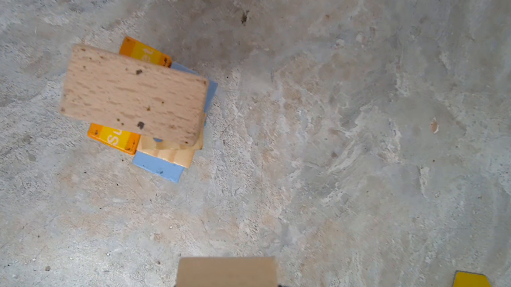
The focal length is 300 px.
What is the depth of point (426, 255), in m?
0.258
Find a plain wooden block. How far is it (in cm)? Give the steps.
Position in the image: (125, 94)
Endpoints: (65, 77), (204, 115)
Size in the image = √((204 - 65)² + (115 - 77)²) = 144 px
True size ≈ 6.0 cm
Distance = focal length · true size / size in the image = 300 · 6.0 / 144 = 12.5 cm
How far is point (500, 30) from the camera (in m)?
0.249
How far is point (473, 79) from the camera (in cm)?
25.0
